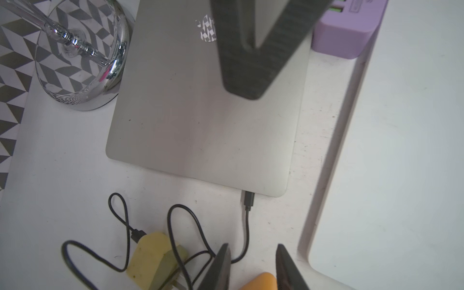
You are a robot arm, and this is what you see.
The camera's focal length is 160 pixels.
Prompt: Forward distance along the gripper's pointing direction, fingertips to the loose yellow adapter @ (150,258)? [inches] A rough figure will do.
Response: 1 in

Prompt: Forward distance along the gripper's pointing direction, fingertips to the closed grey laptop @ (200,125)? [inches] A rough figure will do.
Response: 4 in

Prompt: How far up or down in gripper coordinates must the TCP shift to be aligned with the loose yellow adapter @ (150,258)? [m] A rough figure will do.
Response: 0.06 m down

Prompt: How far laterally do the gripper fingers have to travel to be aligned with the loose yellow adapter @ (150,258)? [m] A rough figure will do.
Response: 0.08 m to the left

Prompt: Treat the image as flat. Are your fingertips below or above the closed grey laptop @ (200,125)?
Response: below

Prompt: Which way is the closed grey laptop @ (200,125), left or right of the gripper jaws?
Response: left

